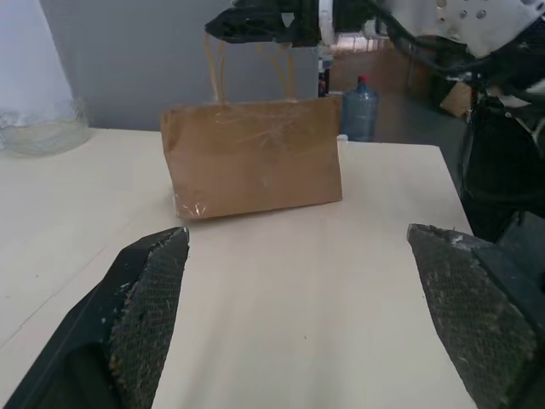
<question>Which is more close to camera, pixel [480, 29] or pixel [323, 175]? Answer in a sentence.</question>
<answer>The nearer one is pixel [480, 29].</answer>
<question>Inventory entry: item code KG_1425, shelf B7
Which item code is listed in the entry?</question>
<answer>KG_1425</answer>
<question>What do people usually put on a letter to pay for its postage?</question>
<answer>A stamp</answer>
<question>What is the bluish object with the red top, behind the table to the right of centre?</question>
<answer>It looks like a large water jug with a red cap.</answer>
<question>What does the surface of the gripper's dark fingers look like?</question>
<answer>Their inner faces look rough and speckled, with small light flecks over the dark material.</answer>
<question>Which is farther away in this picture, the bag at [253, 157] or pixel [426, 24]? Answer in a sentence.</question>
<answer>That would be the bag at [253, 157].</answer>
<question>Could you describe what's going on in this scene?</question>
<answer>A robot arm reaches in from the top right, with its dark gripper by the handles of a brown bag at a pale table. Two dark gripper fingers frame the view from below, and a grey wall and a dim room are in the background.</answer>
